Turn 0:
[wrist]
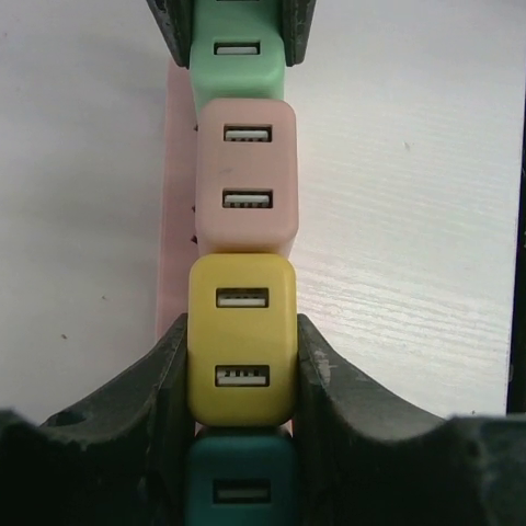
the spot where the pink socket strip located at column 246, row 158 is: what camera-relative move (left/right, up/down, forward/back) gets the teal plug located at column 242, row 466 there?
0.000 m right; 0.070 m up; 0.018 m forward
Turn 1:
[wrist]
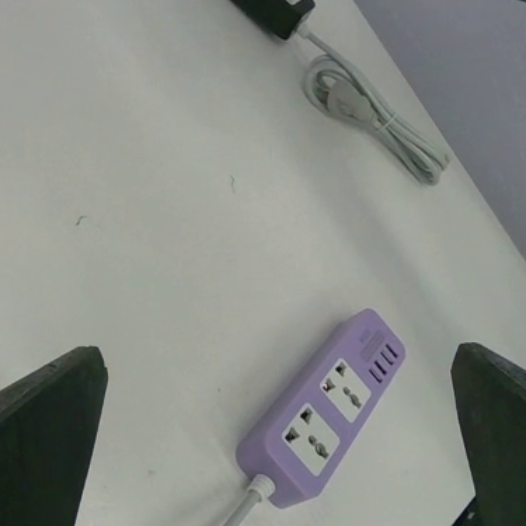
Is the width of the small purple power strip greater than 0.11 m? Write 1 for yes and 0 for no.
0
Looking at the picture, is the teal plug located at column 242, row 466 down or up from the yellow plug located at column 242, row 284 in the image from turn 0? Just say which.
down
